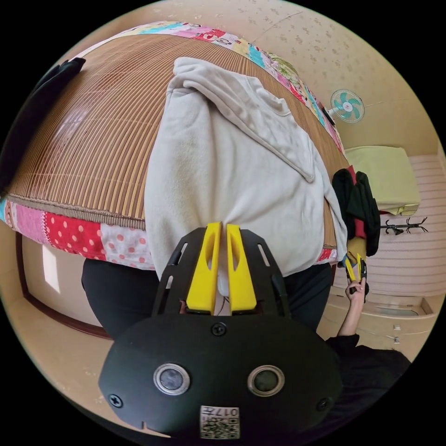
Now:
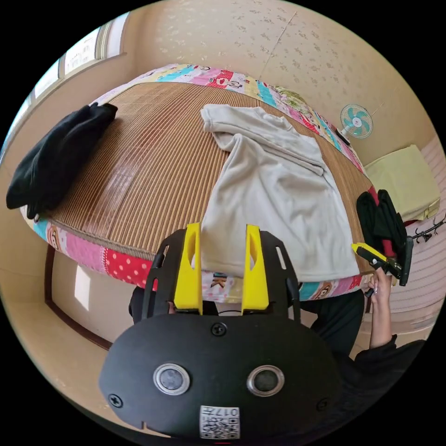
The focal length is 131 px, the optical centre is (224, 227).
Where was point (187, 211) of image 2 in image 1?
[133, 152]
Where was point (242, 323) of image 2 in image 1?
on the gripper
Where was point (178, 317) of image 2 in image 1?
on the gripper
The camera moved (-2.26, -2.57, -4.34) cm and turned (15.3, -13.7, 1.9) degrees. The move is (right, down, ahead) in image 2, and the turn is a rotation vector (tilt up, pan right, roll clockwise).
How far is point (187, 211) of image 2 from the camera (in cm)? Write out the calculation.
Same point in image 1: (133, 152)
Lens distortion: too large to triangulate
Depth by eye ≈ 22.0 cm
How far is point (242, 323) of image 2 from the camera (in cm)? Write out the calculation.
Same point in image 1: it moves with the camera, so can't triangulate
Depth by eye ≈ 4.8 cm
